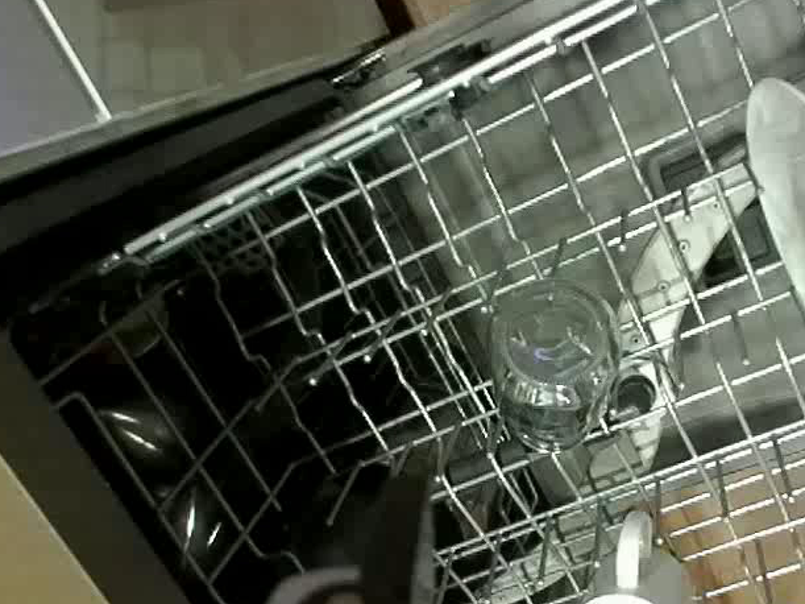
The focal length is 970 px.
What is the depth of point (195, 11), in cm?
66.9
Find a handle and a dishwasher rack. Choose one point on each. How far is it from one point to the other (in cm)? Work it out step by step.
Handle: at (638, 524), depth ≈ 66.3 cm
Dishwasher rack: at (345, 280), depth ≈ 67.2 cm
Difference in the image plane ≈ 26.3 cm
Depth difference = 67.2 - 66.3 = 0.9 cm
Total distance = √(difference in the image plane² + depth difference²) = √(26.3² + 0.9²) = 26.3 cm
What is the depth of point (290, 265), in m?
0.678
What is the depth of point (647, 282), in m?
0.671
